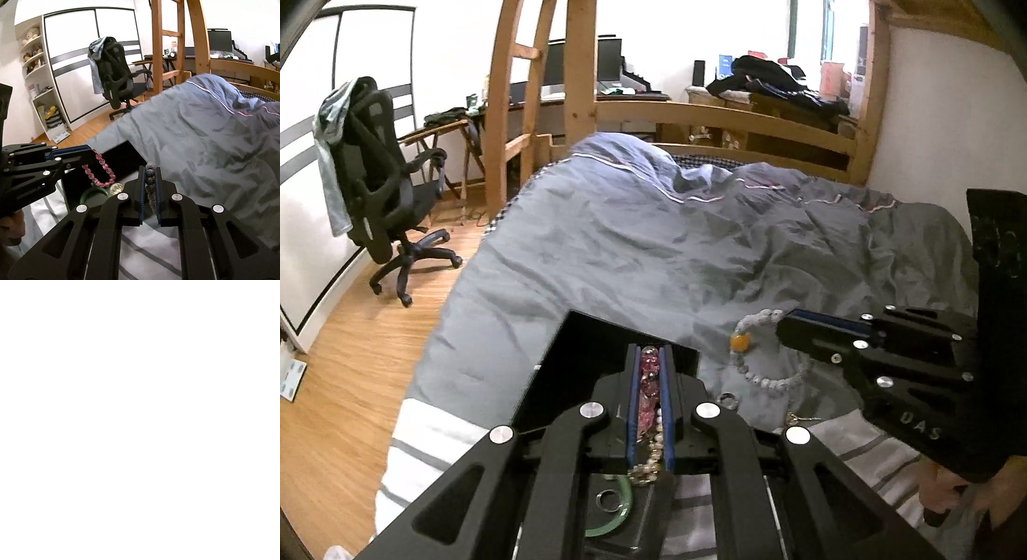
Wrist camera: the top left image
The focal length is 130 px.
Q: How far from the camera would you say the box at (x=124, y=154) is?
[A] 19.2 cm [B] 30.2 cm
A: [B] 30.2 cm
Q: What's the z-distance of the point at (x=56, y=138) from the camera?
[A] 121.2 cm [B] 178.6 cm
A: [B] 178.6 cm
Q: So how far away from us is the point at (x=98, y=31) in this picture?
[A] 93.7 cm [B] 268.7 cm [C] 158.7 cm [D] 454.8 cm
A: [C] 158.7 cm
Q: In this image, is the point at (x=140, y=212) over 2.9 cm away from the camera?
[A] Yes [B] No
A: [A] Yes
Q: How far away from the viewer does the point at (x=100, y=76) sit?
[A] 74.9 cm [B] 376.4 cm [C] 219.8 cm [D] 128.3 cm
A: [D] 128.3 cm
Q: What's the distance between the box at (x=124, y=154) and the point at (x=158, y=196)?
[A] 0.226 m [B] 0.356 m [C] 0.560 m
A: [A] 0.226 m
